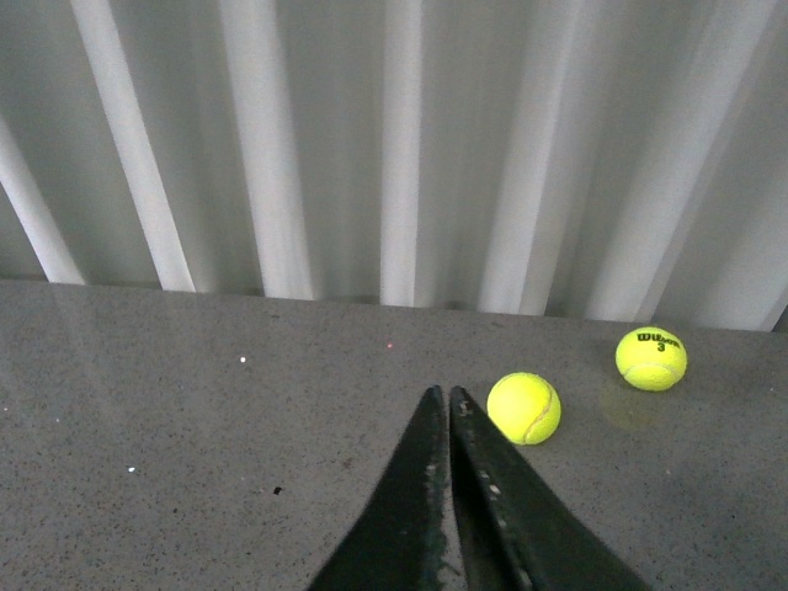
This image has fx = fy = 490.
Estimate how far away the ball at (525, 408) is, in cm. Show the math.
Physical size: about 6.5 cm
Edges: (498, 381), (550, 433)
Size in pixels = sqrt((550 - 498)^2 + (433 - 381)^2) = 74 px
Distance from the camera = focal length * physical size / size in pixels = 490 * 6.5 / 74 = 43.0 cm
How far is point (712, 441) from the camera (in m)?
0.476
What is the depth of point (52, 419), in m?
0.474
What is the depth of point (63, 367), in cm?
53.5
